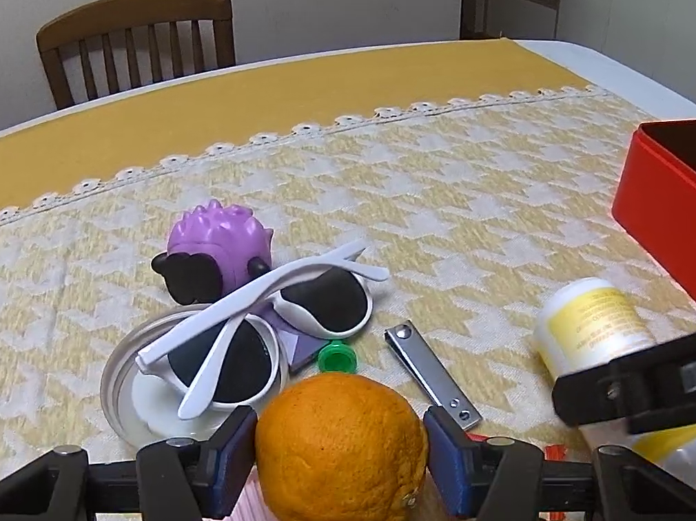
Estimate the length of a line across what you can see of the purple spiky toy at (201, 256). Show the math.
True span ≈ 5.2 cm
Edge pixels: (165, 279), (259, 221)
Span in the image = sqrt((259 - 165)^2 + (279 - 221)^2) = 110 px
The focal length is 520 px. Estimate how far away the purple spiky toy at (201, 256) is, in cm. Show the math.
Depth = focal length * true span / span in the image = 520 * 5.2 / 110 = 24.6 cm
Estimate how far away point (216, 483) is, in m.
0.101
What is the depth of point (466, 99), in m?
0.432
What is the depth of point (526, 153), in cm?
36.3
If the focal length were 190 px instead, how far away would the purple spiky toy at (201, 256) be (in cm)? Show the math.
Depth = focal length * true span / span in the image = 190 * 5.2 / 110 = 9.0 cm
